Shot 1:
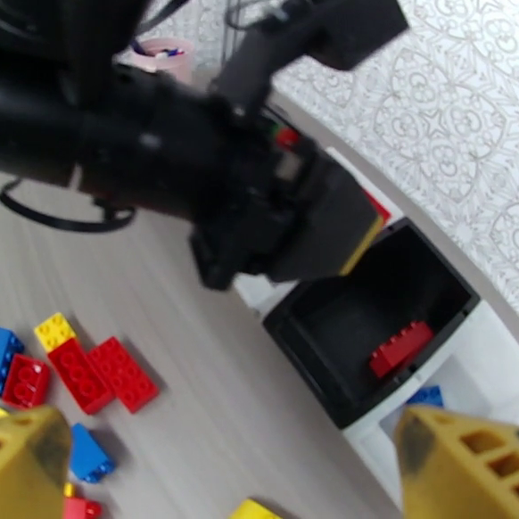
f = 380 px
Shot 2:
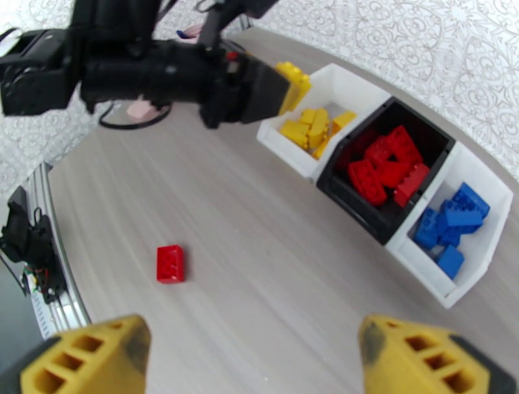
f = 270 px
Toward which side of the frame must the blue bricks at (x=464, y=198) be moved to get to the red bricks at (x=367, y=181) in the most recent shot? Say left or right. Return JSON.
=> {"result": "left"}
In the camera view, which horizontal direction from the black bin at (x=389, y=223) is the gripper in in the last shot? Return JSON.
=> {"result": "left"}
